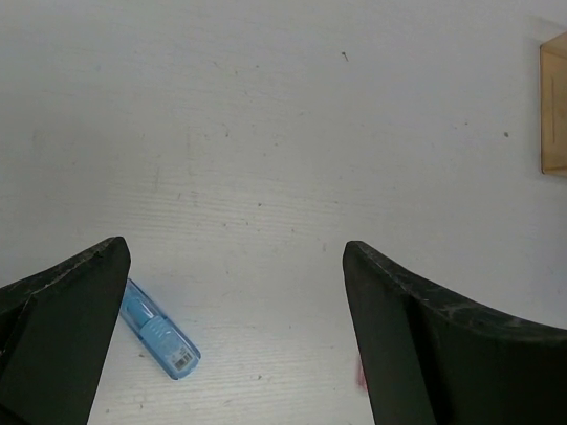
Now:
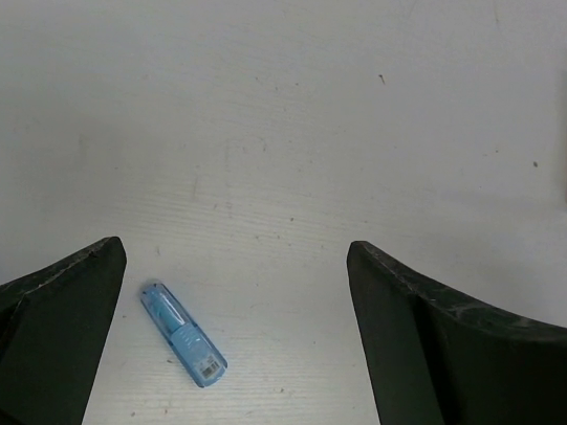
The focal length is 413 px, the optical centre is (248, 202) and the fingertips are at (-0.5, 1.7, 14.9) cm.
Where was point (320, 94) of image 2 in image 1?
[281, 76]
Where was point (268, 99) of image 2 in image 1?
[228, 84]
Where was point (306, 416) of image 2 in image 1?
[286, 401]
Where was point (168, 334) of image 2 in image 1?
[137, 328]
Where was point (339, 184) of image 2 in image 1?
[306, 166]
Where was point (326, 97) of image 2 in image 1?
[288, 79]
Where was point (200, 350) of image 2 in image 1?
[172, 342]
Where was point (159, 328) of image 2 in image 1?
[128, 323]
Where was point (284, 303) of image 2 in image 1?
[257, 289]
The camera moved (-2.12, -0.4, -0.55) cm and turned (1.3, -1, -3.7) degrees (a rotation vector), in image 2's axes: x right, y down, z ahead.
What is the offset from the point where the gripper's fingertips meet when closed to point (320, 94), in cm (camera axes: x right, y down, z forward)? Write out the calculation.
In image 1: (281, 76)
Lens distortion: small
Corrected for the turn = (281, 76) rotated by (-1.3, 1, 3.7) degrees = (296, 89)
Disparity in x = 296 - 320 = -24 px
Pixels from centre = 296 - 248 = 48 px
Depth = (focal length × move right - pixels from centre × move ahead) / disparity = (413 × (-2.12) - 48 × (-0.55)) / (-24) = (-875.56 - (-26.4)) / (-24) = -849.16 / (-24) = 35.4 cm
Right of the camera = (x - centre x) × depth / focal length = (320 - 248) × 35.4 / 413 = 6.2 cm
Down from the camera = (y - centre y) × depth / focal length = (94 - 202) × 35.4 / 413 = -9.3 cm
Offset = (right, down, depth) - fingertips = (6.2, -9.3, 35.4) - (-0.5, 1.7, 14.9) = (6.7, -11.0, 20.5) cm
Between the fingers? no
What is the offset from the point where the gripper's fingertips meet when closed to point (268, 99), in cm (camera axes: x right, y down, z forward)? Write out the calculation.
In image 1: (228, 84)
Lens distortion: small
Corrected for the turn = (228, 84) rotated by (-1.3, 1, 3.7) degrees = (243, 93)
Disparity in x = 243 - 268 = -25 px
Pixels from centre = 243 - 248 = -5 px
Depth = (focal length × move right - pixels from centre × move ahead) / disparity = (413 × (-2.12) - (-5) × (-0.55)) / (-25) = (-875.56 - 2.75) / (-25) = -878.31 / (-25) = 35.1 cm
Right of the camera = (x - centre x) × depth / focal length = (268 - 248) × 35.1 / 413 = 1.7 cm
Down from the camera = (y - centre y) × depth / focal length = (99 - 202) × 35.1 / 413 = -8.8 cm
Offset = (right, down, depth) - fingertips = (1.7, -8.8, 35.1) - (-0.5, 1.7, 14.9) = (2.2, -10.5, 20.2) cm
Between the fingers? no
